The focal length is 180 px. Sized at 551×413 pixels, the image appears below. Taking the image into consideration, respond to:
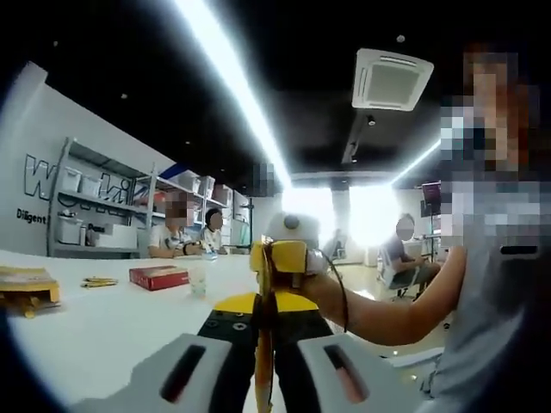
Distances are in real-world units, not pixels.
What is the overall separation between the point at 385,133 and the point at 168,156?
456.3cm

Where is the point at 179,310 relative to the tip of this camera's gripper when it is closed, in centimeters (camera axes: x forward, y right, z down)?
(24.2, -23.1, 20.5)

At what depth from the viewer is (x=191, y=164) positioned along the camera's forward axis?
4081 mm

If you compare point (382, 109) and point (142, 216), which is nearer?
point (382, 109)

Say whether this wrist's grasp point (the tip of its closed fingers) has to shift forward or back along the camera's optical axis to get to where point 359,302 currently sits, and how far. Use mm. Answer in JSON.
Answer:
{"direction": "forward", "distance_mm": 125}

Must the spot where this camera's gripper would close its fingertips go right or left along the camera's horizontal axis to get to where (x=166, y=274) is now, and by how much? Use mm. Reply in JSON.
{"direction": "left", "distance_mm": 373}

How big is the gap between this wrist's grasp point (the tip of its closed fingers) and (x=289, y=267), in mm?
48

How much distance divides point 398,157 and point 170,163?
5328 mm

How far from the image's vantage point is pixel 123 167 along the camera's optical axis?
1.876 meters

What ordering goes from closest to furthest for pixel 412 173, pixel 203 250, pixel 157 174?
pixel 203 250, pixel 157 174, pixel 412 173

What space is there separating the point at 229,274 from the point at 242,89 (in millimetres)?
2060

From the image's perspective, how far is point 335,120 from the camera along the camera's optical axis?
2682 mm

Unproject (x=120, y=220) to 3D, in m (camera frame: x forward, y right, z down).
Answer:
(2.152, -2.395, 0.184)

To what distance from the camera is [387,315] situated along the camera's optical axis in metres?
0.219

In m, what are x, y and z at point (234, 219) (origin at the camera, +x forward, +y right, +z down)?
(2.219, -0.459, 0.132)

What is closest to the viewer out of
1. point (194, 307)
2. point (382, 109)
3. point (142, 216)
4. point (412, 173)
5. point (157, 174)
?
point (194, 307)

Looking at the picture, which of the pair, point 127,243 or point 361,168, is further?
point 361,168

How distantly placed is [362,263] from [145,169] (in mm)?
5609

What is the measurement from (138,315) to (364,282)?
353.7cm

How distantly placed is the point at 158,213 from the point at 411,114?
4.432 m

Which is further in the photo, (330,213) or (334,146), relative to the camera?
(330,213)

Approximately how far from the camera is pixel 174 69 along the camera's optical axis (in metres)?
1.503

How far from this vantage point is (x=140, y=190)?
2.573 m

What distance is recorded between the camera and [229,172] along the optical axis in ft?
15.960

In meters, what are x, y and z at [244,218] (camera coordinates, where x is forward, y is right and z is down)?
(2.381, -0.364, 0.118)

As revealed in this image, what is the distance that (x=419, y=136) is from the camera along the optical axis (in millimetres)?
2486

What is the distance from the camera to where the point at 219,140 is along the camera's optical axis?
10.966ft
